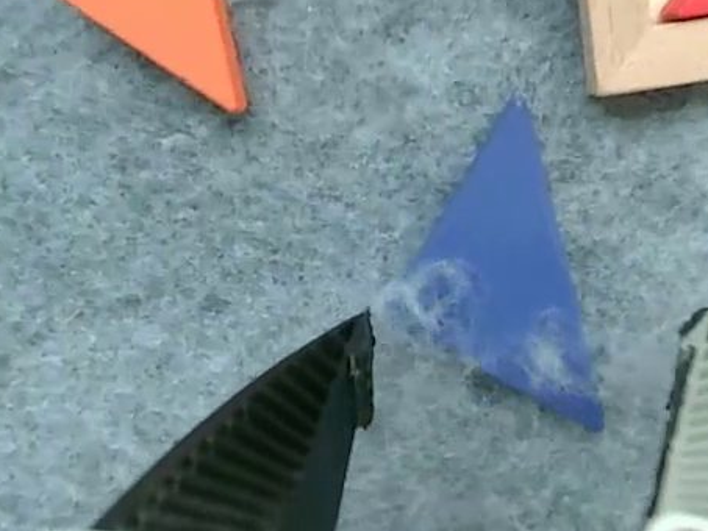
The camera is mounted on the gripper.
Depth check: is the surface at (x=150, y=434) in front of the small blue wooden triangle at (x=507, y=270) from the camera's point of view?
nope

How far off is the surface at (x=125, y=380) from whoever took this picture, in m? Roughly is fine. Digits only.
0.15

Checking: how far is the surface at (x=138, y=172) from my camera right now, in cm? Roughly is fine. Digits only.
14

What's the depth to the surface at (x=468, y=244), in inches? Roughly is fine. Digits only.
5

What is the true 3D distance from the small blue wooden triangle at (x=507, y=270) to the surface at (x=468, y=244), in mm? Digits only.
9

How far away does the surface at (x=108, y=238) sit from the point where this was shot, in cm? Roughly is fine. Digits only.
14

